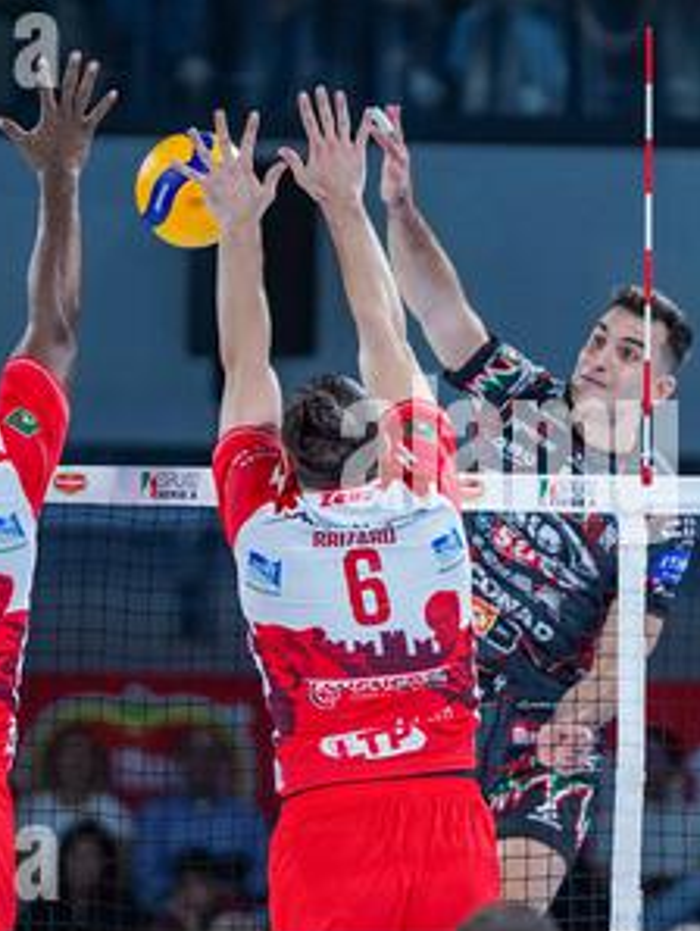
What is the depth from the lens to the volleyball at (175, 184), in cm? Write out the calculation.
Edges: (176, 133), (176, 248)
Physical size across the line of sight ≈ 37.3 cm
Size in the image = 248 - 133 = 115 px
Focal length ≈ 2780 px
Distance from the camera = focal length × physical size / size in the image = 2780 × 37.3 / 115 = 901.7 cm
